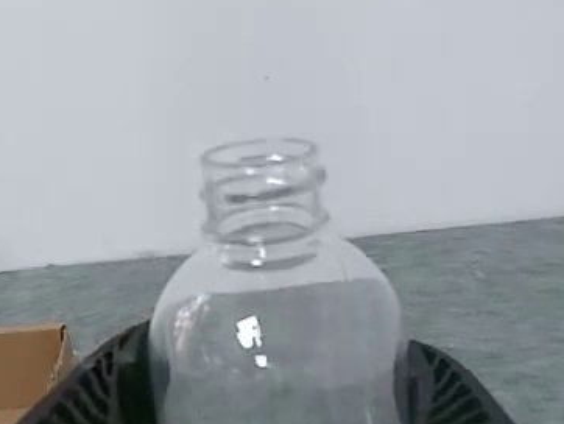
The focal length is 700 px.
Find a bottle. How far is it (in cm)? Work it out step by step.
Pixel: (295, 416)
Endpoints: (151, 362), (399, 358)
Span in the image = sqrt((399 - 151)**2 + (362 - 358)**2) = 248 px
Real span ~ 4.2 cm
Distance = focal length * real span / span in the image = 700 * 4.2 / 248 = 11.9 cm
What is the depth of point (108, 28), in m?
0.47
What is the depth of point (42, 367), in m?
0.38
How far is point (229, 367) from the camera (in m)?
0.11
